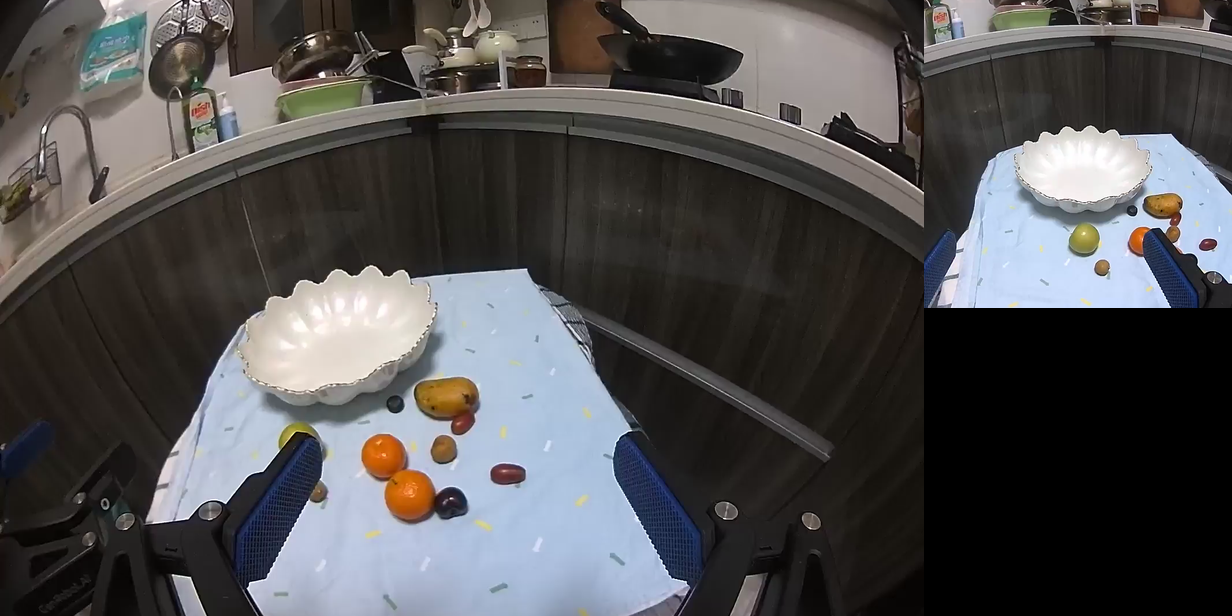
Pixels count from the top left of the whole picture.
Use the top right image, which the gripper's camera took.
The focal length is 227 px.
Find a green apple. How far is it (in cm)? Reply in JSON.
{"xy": [1084, 238], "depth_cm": 31.9}
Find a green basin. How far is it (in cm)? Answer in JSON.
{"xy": [1024, 18], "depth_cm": 81.4}
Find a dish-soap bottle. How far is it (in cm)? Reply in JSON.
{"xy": [938, 21], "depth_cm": 74.4}
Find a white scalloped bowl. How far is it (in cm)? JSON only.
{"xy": [1083, 165], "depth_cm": 53.9}
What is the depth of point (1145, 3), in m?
0.948
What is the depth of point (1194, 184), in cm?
43.5
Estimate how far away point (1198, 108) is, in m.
0.546
